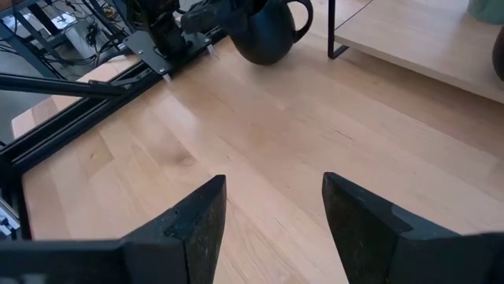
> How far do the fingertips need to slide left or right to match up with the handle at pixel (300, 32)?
right: 6.8 centimeters
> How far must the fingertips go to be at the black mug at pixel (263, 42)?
32.5 centimeters
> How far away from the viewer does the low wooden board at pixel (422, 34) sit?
34.9 centimeters
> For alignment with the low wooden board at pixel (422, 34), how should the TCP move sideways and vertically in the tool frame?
right: 22.2 centimeters and up: 7.3 centimeters
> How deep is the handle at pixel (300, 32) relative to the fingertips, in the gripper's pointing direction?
36.6 centimeters
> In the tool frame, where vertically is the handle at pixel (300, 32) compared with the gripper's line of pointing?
up: 7.8 centimeters
